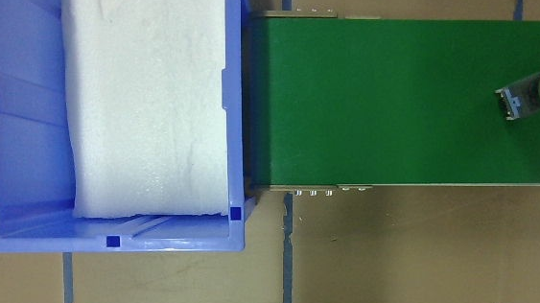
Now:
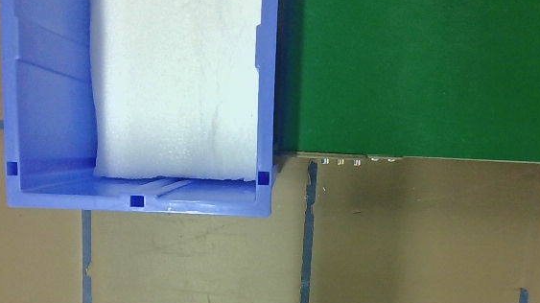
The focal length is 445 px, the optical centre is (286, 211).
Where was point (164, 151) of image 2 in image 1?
[141, 189]
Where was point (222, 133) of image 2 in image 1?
[197, 170]
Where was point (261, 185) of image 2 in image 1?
[233, 220]
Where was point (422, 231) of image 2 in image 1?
[398, 255]
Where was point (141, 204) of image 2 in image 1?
[117, 244]
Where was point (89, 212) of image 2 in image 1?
[70, 254]
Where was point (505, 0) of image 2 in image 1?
[459, 34]
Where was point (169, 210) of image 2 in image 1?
[145, 248]
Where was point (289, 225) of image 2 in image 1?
[268, 256]
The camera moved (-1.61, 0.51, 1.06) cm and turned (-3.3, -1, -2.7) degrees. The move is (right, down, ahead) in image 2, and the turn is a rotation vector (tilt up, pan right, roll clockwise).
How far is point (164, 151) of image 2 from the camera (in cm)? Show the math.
Match in image 1: (141, 189)
Lens distortion: small
With the camera's turn undone = (141, 189) rotated by (3.3, 1, 2.7) degrees = (151, 157)
Parallax in x = 151 - 164 = -13 px
Pixels from centre = 151 - 286 = -135 px
Depth = (focal length × move right - pixels from centre × move ahead) / parallax = (445 × (-1.61) - (-135) × 1.06) / (-13) = (-716.45 - (-143.1)) / (-13) = -573.35 / (-13) = 44.1 cm
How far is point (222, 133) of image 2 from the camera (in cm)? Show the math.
Match in image 1: (197, 170)
Lens distortion: small
With the camera's turn undone = (197, 170) rotated by (3.3, 1, 2.7) degrees = (207, 140)
Parallax in x = 207 - 222 = -15 px
Pixels from centre = 207 - 286 = -79 px
Depth = (focal length × move right - pixels from centre × move ahead) / parallax = (445 × (-1.61) - (-79) × 1.06) / (-15) = (-716.45 - (-83.74)) / (-15) = -632.71 / (-15) = 42.2 cm
